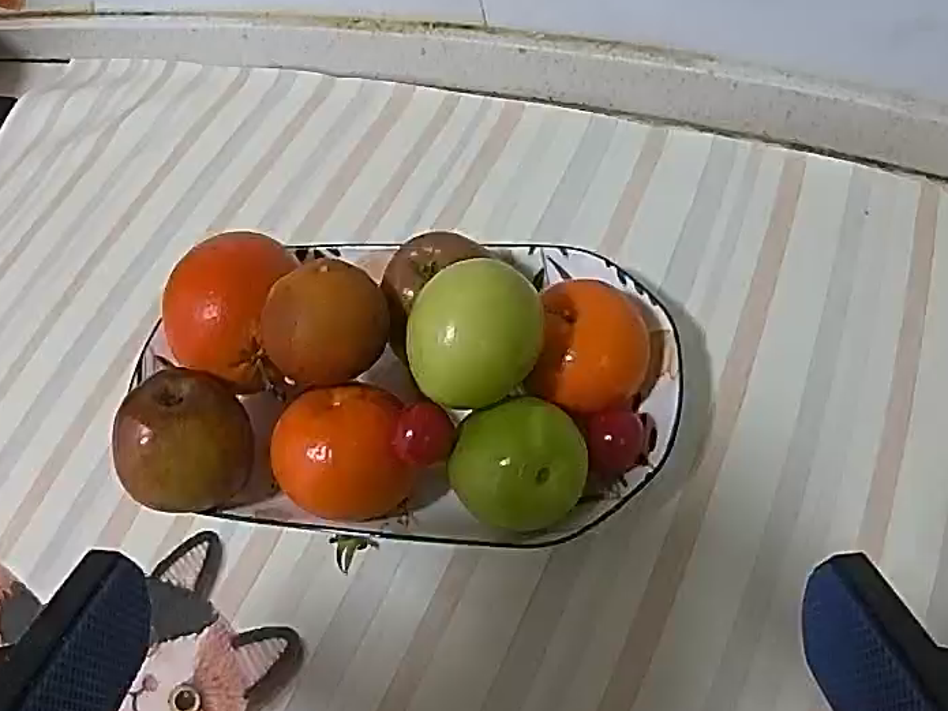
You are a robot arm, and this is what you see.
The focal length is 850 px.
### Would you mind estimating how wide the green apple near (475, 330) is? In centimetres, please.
~5.3 centimeters

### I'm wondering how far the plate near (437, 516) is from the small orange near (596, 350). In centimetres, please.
~9.8 centimeters

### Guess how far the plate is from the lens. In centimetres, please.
~35.5 centimeters

